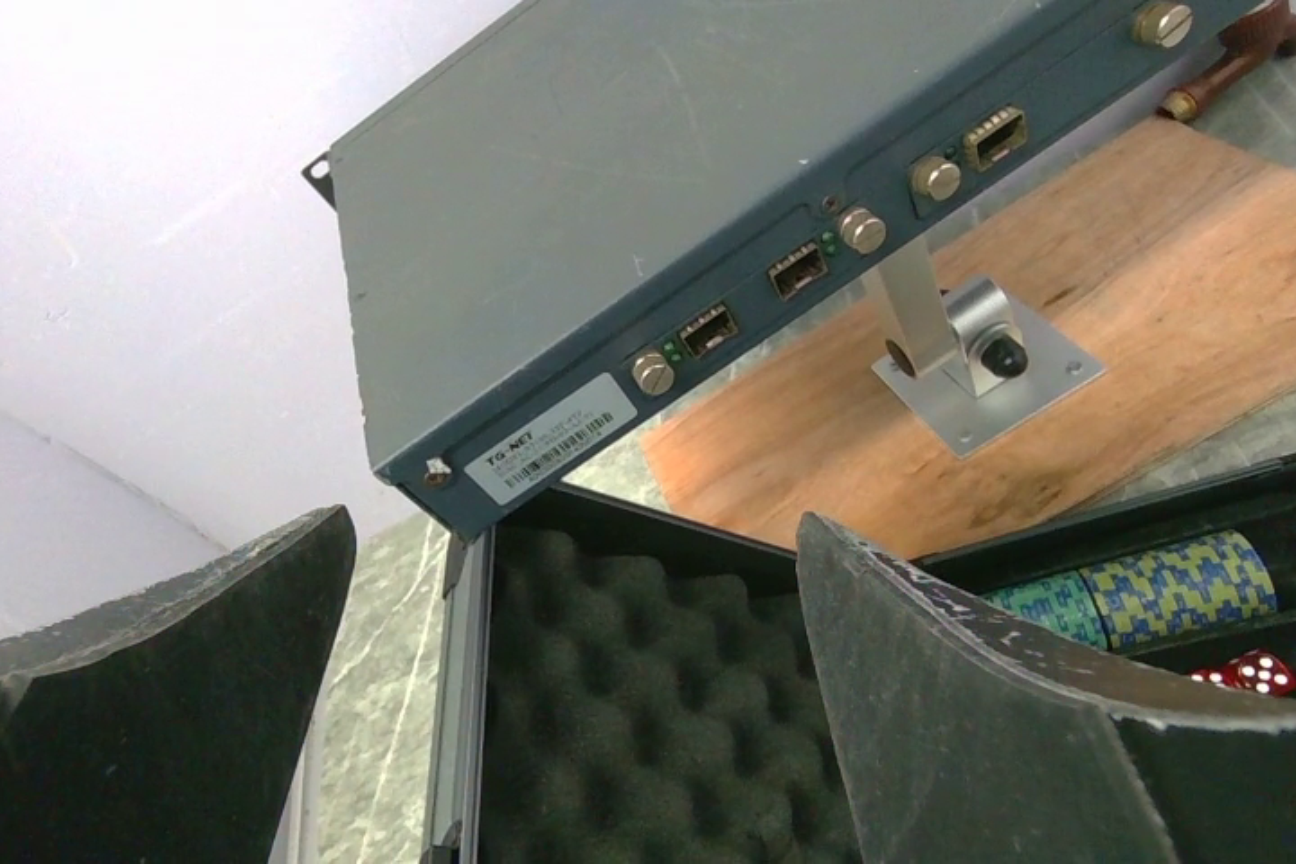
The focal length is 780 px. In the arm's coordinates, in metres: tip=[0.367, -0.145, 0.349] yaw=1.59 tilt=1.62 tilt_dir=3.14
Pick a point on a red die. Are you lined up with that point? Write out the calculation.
Red die: at (1259, 674)
Going straight down, the gripper lands: below the picture
Offset right in the picture ≈ 0.171 m
Offset up in the picture ≈ 0.064 m
Picture right, in the arm's axes = (cos(yaw), sin(yaw)) = (cos(1.59), sin(1.59)) = (-0.019, 1.000)
Picture up, in the arm's axes = (-sin(yaw), cos(yaw)) = (-1.000, -0.019)
Move = offset right * picture right + offset up * picture up = 0.171 * (-0.019, 1.000) + 0.064 * (-1.000, -0.019) = (-0.067, 0.170) m
Goal = tip + move = (0.367, -0.145) + (-0.067, 0.170) = (0.300, 0.025) m
Length of the move = sqrt((-0.067)^2 + 0.170^2) = 0.183 m
Lined up (within 0.02 m)? 0.183 >= 0.02, so no
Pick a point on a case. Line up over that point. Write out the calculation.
Case: at (634, 747)
Going straight down, the gripper lands: below the picture
Offset right in the picture ≈ -0.066 m
Offset up in the picture ≈ 0.028 m
Picture right, in the arm's axes = (cos(yaw), sin(yaw)) = (cos(1.59), sin(1.59)) = (-0.019, 1.000)
Picture up, in the arm's axes = (-sin(yaw), cos(yaw)) = (-1.000, -0.019)
Move = offset right * picture right + offset up * picture up = -0.066 * (-0.019, 1.000) + 0.028 * (-1.000, -0.019) = (-0.027, -0.067) m
Goal = tip + move = (0.367, -0.145) + (-0.027, -0.067) = (0.340, -0.212) m
Length of the move = sqrt((-0.027)^2 + (-0.067)^2) = 0.072 m
Lined up to begin with (within 0.02 m)? 0.072 >= 0.02, so no
